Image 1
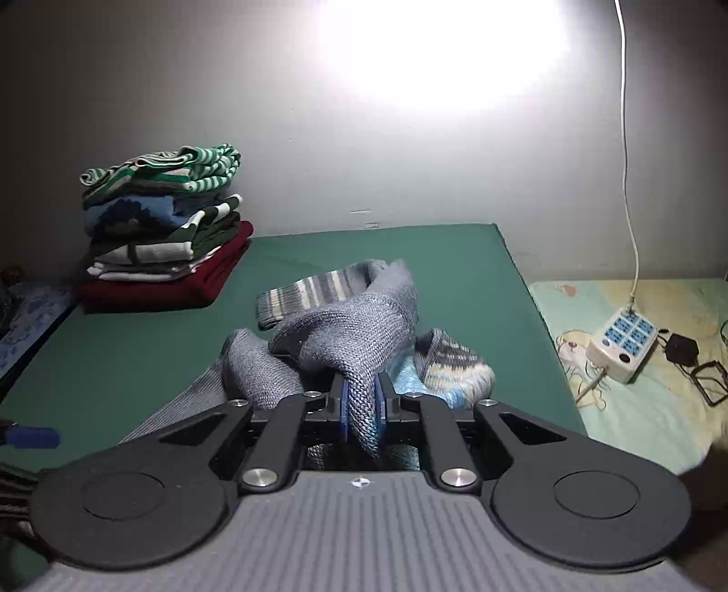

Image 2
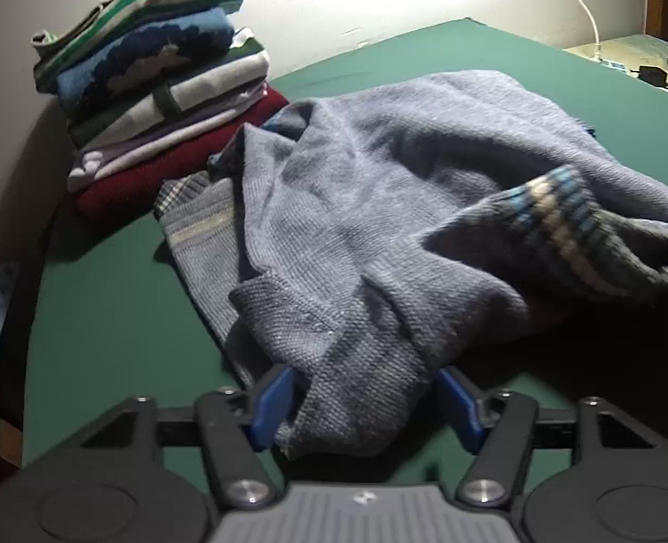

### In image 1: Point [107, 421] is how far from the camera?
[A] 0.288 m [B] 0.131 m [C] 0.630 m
[A] 0.288 m

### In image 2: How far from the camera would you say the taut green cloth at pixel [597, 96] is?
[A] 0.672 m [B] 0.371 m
[B] 0.371 m

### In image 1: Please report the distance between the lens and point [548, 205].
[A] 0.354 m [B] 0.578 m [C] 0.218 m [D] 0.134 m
[B] 0.578 m

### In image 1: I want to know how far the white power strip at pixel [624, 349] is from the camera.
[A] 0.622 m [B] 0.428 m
[B] 0.428 m

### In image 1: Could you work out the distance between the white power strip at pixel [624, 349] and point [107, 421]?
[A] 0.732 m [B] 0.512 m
[A] 0.732 m

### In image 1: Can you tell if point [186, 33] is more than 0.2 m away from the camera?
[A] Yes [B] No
[A] Yes

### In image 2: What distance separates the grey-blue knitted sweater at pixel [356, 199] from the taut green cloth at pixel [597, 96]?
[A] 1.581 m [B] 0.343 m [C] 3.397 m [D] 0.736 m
[B] 0.343 m

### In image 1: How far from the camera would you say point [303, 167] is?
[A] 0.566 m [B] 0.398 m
[A] 0.566 m

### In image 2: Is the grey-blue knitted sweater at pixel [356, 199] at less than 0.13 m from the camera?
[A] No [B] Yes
[A] No

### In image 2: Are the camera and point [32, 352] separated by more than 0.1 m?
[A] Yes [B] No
[A] Yes

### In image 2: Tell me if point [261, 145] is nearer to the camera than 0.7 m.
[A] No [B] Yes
[B] Yes

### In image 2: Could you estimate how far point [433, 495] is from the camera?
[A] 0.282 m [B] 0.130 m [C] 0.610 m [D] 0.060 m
[D] 0.060 m

